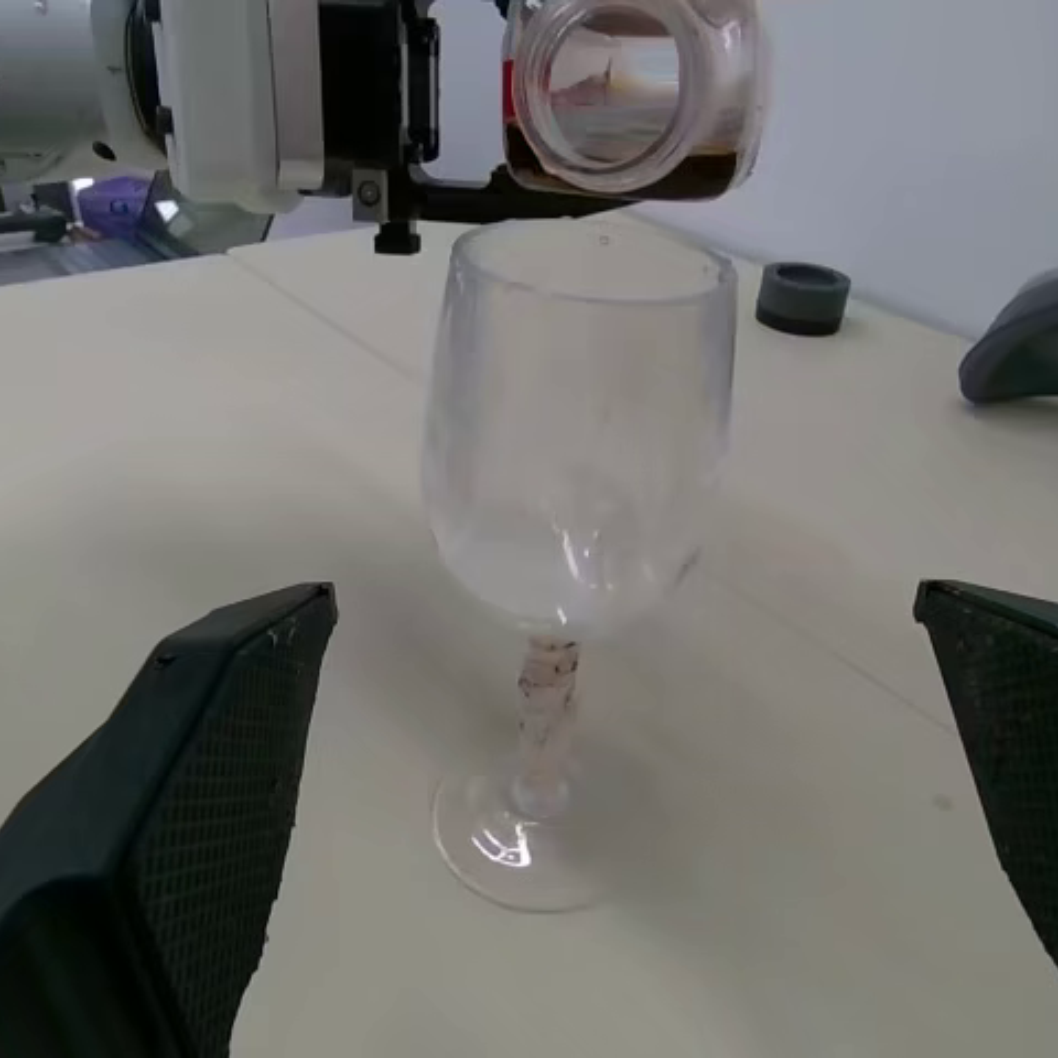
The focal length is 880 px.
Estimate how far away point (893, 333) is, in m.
0.654
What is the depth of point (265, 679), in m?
0.080
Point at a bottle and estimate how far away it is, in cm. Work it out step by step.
Position in the image: (675, 115)
Opposite edges: (503, 100), (763, 100)
Apparent span = 763 - 503 = 260 px
Real span ≈ 5.3 cm
Distance = focal length · real span / apparent span = 880 · 5.3 / 260 = 17.9 cm
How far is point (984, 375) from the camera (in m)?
0.518
